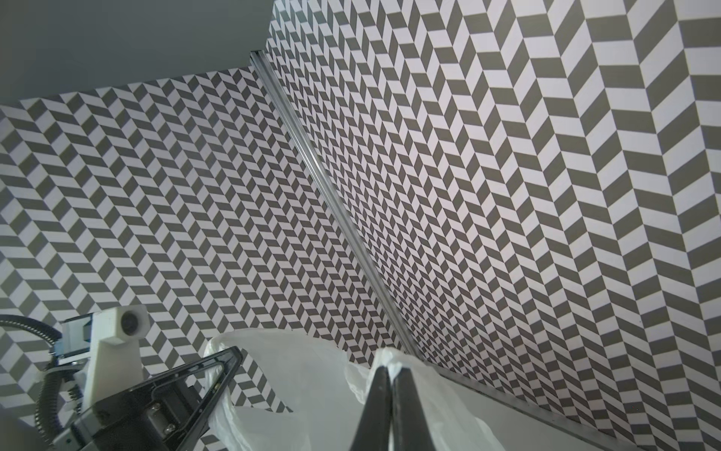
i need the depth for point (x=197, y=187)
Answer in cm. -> approx. 55.3 centimeters
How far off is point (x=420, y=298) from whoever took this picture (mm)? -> approx. 619 millimeters
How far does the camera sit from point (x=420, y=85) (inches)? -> approx. 13.7 inches
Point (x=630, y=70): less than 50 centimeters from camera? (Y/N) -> Y
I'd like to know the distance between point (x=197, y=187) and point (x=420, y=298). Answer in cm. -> approx. 56.2 centimeters
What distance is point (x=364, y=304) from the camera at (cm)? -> approx. 72.6 centimeters
